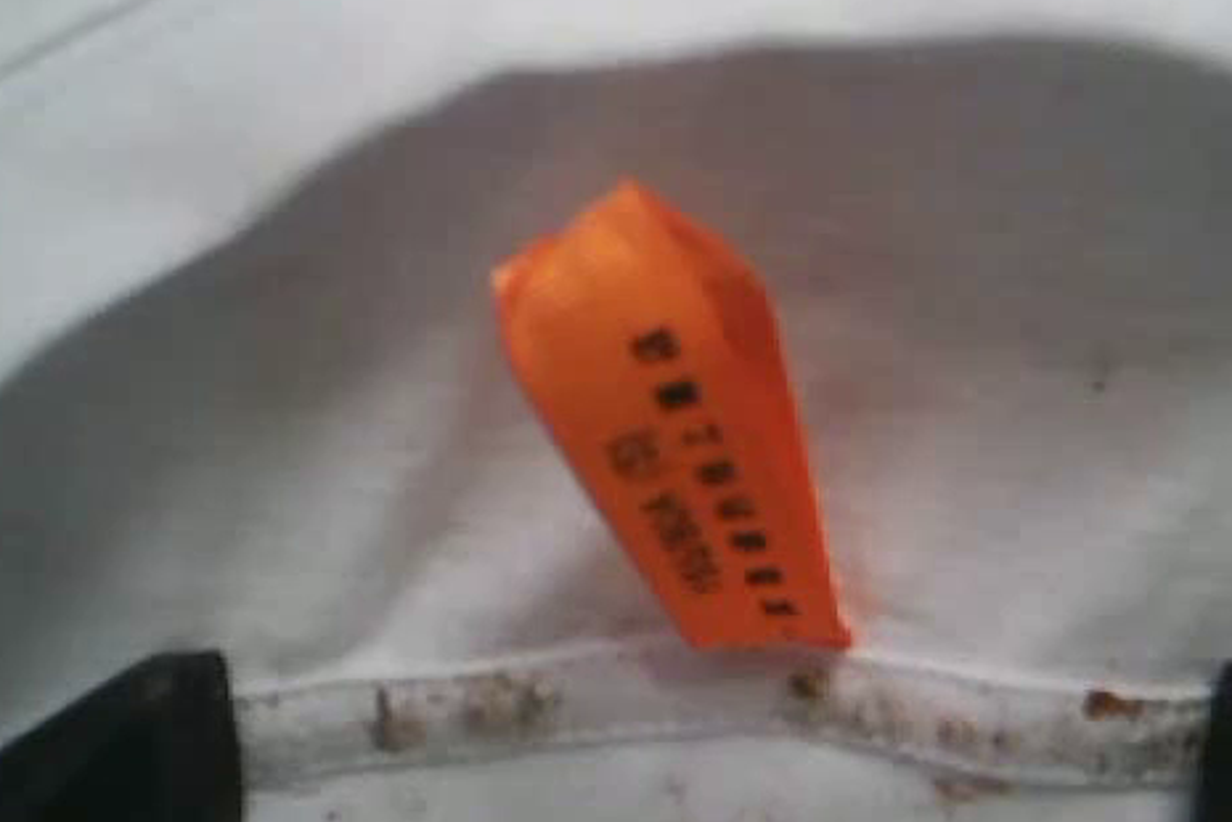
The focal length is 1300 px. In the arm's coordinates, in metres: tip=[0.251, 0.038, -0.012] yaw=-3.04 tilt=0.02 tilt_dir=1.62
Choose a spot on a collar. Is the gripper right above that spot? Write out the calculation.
Collar: at (724, 719)
Going straight down, the gripper lands at: (736, 755)
Offset right in the image ≈ -0.002 m
Offset up in the image ≈ 0.003 m
Image right, in the arm's axes = (cos(yaw), sin(yaw)) = (cos(-3.04), sin(-3.04)) = (-0.995, -0.101)
Image up, in the arm's axes = (-sin(yaw), cos(yaw)) = (0.101, -0.995)
Move = offset right · image right + offset up · image up = -0.002 · (-0.995, -0.101) + 0.003 · (0.101, -0.995) = (0.002, -0.003) m
Goal = tip + move = (0.251, 0.038) + (0.002, -0.003) = (0.253, 0.035) m
Length of the move = √(0.002² + (-0.003)²) = 0.004 m
Lined up (within 0.02 m)? 0.004 < 0.02, so yes
